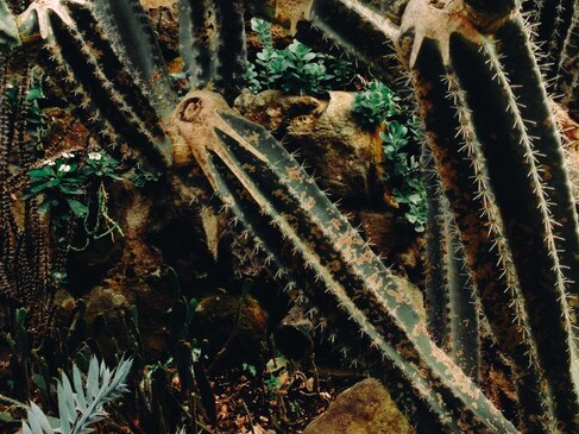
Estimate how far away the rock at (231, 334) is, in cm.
292.2
